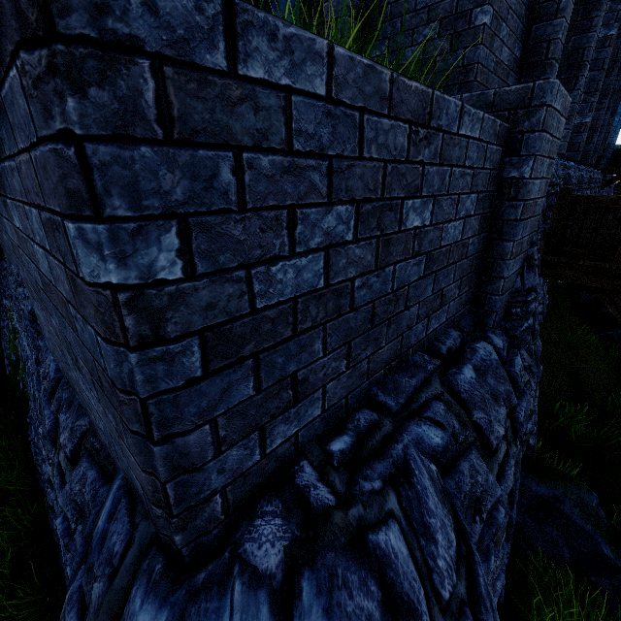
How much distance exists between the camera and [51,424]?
2.98 m

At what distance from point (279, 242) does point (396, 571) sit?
1.47 m

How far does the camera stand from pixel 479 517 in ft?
6.96

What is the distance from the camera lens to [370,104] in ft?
4.48

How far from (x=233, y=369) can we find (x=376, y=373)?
1219mm

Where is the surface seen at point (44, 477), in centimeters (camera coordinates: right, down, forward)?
(-449, 282, 523)

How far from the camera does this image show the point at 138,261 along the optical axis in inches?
34.4

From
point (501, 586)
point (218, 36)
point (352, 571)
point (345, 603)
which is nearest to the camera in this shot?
point (218, 36)

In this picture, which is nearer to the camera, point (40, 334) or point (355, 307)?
point (355, 307)

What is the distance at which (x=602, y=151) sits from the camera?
14164mm

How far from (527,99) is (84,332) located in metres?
3.63

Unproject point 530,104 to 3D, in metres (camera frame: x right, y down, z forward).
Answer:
(1.88, -1.76, 2.65)

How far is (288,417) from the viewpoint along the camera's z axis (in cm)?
154

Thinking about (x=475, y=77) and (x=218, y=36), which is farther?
(x=475, y=77)

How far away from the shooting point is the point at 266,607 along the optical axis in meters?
1.15

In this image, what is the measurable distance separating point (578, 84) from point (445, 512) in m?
9.13

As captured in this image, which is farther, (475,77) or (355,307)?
(475,77)

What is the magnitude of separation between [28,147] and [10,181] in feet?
2.99

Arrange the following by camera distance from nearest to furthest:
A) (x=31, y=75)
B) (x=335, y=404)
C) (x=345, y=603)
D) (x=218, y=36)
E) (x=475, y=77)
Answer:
1. (x=31, y=75)
2. (x=218, y=36)
3. (x=345, y=603)
4. (x=335, y=404)
5. (x=475, y=77)

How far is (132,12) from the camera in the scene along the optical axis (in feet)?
2.32

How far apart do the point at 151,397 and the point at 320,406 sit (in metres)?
0.95

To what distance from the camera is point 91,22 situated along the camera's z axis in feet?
2.21

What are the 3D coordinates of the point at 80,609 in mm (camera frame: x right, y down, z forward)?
(-1022, 1327, 1377)
